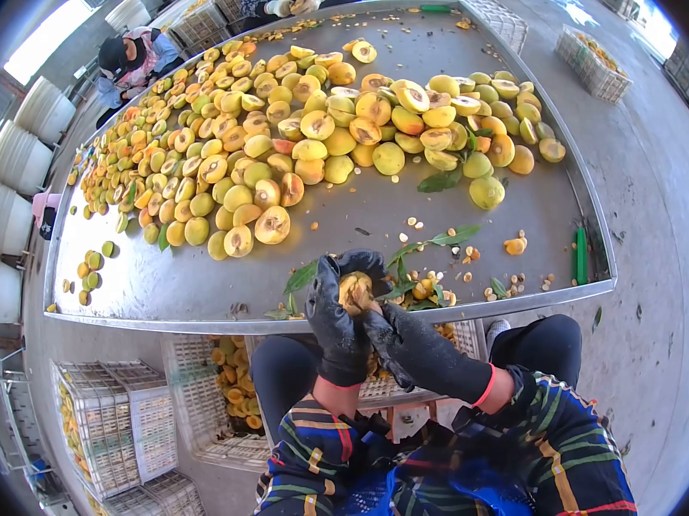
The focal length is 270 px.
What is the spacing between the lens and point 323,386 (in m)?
0.282

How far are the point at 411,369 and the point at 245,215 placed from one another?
1.278ft

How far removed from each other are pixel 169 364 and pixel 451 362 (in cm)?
78.3

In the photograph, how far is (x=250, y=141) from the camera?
477 millimetres

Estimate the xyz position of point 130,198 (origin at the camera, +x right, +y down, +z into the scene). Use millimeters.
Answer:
(-659, -190, 599)

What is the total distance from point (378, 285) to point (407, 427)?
664 millimetres

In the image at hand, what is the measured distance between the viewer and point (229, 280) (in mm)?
489

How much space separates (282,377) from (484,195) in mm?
435

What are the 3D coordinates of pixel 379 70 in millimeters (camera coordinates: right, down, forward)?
(91, -502, 569)

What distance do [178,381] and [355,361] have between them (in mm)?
694

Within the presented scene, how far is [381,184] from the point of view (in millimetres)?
476

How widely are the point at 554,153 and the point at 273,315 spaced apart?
0.646 meters

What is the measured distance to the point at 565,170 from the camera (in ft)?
1.333

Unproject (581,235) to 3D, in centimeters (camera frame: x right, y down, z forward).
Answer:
(45.8, -4.9, 35.5)

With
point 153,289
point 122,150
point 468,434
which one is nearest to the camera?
point 468,434

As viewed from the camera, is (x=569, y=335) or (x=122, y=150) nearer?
(x=569, y=335)

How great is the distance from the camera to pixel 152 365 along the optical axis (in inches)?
37.72

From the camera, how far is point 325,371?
0.283m

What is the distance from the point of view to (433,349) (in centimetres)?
23.5

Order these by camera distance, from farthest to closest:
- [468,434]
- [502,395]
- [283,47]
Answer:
[283,47], [468,434], [502,395]

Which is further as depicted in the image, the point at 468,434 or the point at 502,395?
the point at 468,434

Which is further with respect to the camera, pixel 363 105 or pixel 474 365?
pixel 363 105

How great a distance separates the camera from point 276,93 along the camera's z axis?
0.531 metres
